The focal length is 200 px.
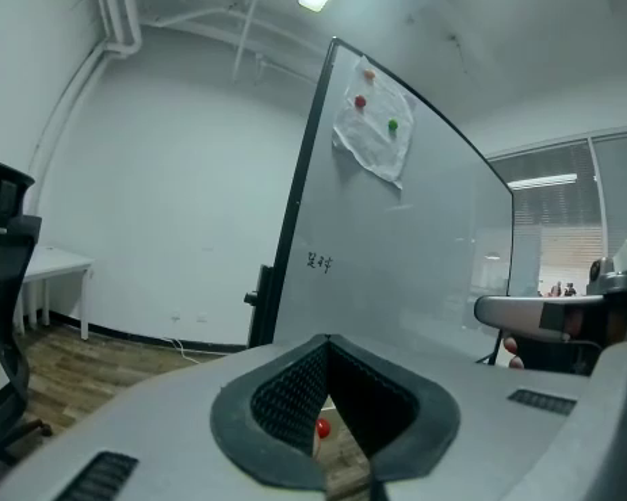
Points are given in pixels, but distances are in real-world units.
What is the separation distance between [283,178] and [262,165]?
259 millimetres

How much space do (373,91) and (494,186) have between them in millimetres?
753

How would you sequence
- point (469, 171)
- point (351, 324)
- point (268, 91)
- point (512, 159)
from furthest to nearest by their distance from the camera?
1. point (268, 91)
2. point (512, 159)
3. point (469, 171)
4. point (351, 324)

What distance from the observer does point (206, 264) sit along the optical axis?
1856 mm

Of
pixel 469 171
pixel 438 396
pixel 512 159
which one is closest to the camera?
pixel 438 396

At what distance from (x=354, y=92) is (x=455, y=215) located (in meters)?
0.47

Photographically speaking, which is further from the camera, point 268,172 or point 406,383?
point 268,172

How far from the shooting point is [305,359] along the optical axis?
87mm

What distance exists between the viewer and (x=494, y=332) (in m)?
0.76

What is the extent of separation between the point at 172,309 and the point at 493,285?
2.42 m

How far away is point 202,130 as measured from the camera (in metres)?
1.72

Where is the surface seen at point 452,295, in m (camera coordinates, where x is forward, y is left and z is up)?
(0.554, -0.434, -0.149)

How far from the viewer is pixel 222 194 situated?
6.109ft

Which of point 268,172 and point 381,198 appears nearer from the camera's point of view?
point 381,198

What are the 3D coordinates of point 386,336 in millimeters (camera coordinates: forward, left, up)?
(441, -167, -203)

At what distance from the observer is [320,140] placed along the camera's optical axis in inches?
13.96

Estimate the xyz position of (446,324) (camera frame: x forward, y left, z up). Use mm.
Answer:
(546, -407, -237)

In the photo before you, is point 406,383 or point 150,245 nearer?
point 406,383

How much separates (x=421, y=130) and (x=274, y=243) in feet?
5.87

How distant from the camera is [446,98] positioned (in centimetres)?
194.1

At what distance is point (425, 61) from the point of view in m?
1.61

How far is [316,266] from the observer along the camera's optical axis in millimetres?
364
